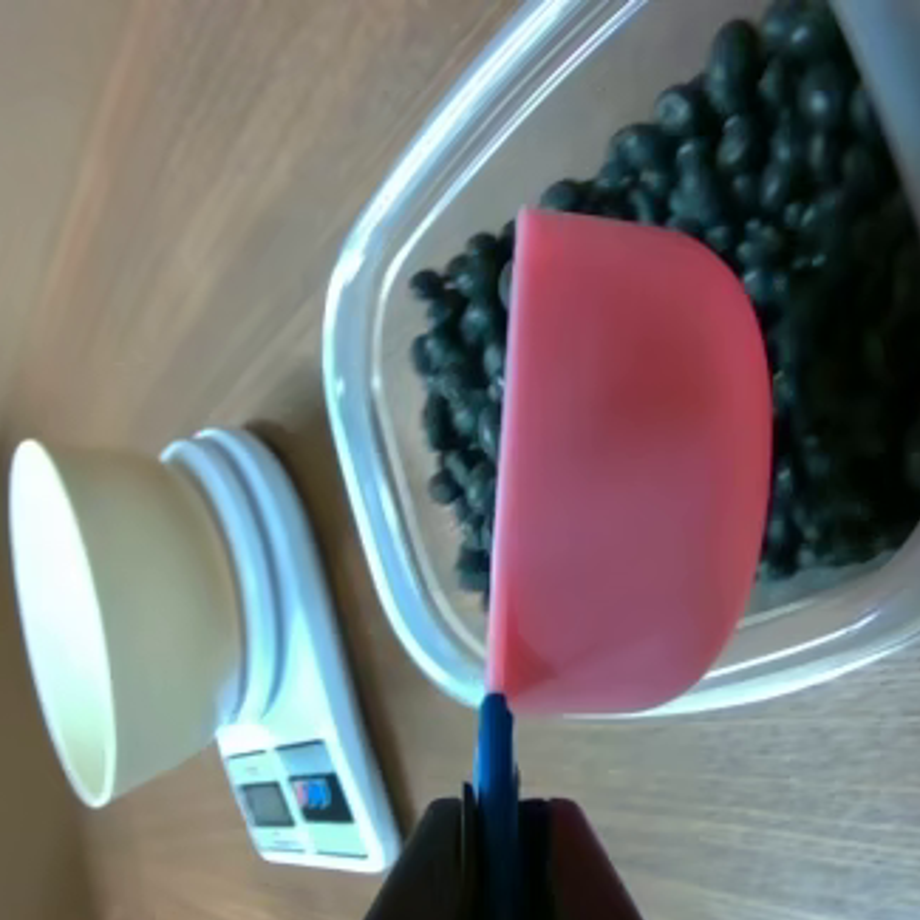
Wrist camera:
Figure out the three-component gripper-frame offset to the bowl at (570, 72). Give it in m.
right: 0.010; up: 0.074; forward: 0.107
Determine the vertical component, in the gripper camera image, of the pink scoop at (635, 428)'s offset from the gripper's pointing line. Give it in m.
up: 0.034
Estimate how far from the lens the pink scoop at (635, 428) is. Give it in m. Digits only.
0.109
